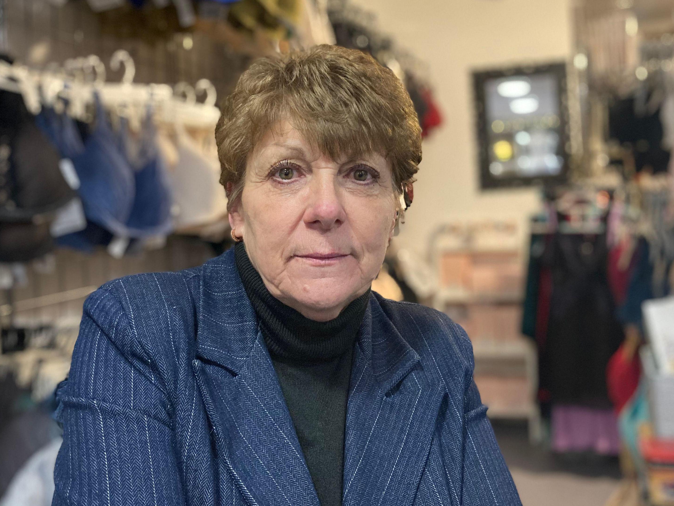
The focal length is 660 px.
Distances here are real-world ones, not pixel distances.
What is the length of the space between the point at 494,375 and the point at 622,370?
1356 millimetres

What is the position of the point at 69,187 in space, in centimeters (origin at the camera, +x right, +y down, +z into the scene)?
(-71, -17, 178)

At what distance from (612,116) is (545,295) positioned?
117 cm

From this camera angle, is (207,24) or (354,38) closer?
(207,24)

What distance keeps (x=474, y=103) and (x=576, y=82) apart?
763 millimetres

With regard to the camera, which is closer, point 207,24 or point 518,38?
point 207,24

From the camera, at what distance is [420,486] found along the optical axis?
902 millimetres

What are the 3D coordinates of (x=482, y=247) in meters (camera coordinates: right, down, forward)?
(1.04, -0.04, 4.68)

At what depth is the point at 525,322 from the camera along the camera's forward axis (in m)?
4.15

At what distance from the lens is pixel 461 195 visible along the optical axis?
5198mm

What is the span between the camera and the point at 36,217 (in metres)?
1.69

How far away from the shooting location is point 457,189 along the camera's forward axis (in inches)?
205

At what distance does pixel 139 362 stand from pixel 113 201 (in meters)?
1.25

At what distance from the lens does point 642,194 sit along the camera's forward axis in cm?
399

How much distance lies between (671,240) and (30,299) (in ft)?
10.6

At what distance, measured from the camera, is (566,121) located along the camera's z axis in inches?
192

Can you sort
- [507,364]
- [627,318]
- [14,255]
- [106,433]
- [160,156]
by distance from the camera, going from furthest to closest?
[507,364]
[627,318]
[160,156]
[14,255]
[106,433]

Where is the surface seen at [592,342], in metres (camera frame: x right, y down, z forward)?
(1.52, 0.53, 3.90)

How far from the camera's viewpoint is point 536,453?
4432 mm

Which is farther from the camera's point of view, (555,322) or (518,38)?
(518,38)

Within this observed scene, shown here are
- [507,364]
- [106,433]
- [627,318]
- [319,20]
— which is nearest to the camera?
[106,433]

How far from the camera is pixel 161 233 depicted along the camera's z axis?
217cm

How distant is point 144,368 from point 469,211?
14.9 feet
